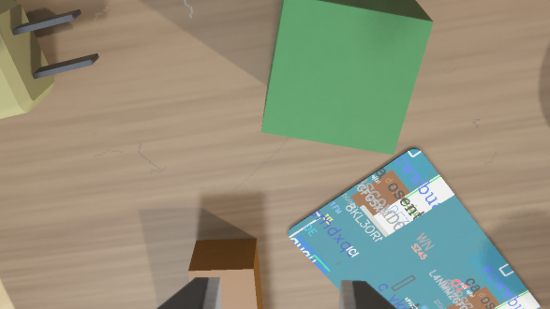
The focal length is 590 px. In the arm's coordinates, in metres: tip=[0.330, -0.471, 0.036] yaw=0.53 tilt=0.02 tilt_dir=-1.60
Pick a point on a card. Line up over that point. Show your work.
Card: at (418, 254)
Going straight down, the gripper lands at: (285, 142)
Gap right in the picture: about 0.047 m
Gap up in the picture: about -0.042 m
Picture right, in the arm's axes = (cos(yaw), sin(yaw)) = (cos(0.53), sin(0.53)) = (0.863, 0.506)
Picture up, in the arm's axes = (-sin(yaw), cos(yaw)) = (-0.506, 0.863)
Move = gap right * picture right + gap up * picture up = 0.047 * (0.863, 0.506) + (-0.042) * (-0.506, 0.863) = (0.062, -0.012) m
New position = tip + move = (0.330, -0.471) + (0.062, -0.012) = (0.392, -0.483) m
Distance to move = sqrt(0.062^2 + (-0.012)^2) = 0.063 m
Lined up already (within 0.02 m)? 0.063 >= 0.02, so no
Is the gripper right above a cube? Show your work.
Cube: at (344, 62)
Going straight down, the gripper lands at: (285, 142)
Gap right in the picture: about 0.013 m
Gap up in the picture: about 0.038 m
Picture right, in the arm's axes = (cos(yaw), sin(yaw)) = (cos(0.53), sin(0.53)) = (0.863, 0.506)
Picture up, in the arm's axes = (-sin(yaw), cos(yaw)) = (-0.506, 0.863)
Move = gap right * picture right + gap up * picture up = 0.013 * (0.863, 0.506) + 0.038 * (-0.506, 0.863) = (-0.008, 0.039) m
New position = tip + move = (0.330, -0.471) + (-0.008, 0.039) = (0.322, -0.432) m
Distance to move = sqrt((-0.008)^2 + 0.039^2) = 0.040 m
Lined up (within 0.02 m)? 0.040 >= 0.02, so no
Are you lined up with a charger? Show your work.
Charger: at (16, 60)
Going straight down, the gripper lands at: (285, 142)
Gap right in the picture: about -0.073 m
Gap up in the picture: about 0.031 m
Picture right, in the arm's axes = (cos(yaw), sin(yaw)) = (cos(0.53), sin(0.53)) = (0.863, 0.506)
Picture up, in the arm's axes = (-sin(yaw), cos(yaw)) = (-0.506, 0.863)
Move = gap right * picture right + gap up * picture up = -0.073 * (0.863, 0.506) + 0.031 * (-0.506, 0.863) = (-0.079, -0.010) m
New position = tip + move = (0.330, -0.471) + (-0.079, -0.010) = (0.251, -0.481) m
Distance to move = sqrt((-0.079)^2 + (-0.010)^2) = 0.080 m
Lined up (within 0.02 m)? 0.080 >= 0.02, so no
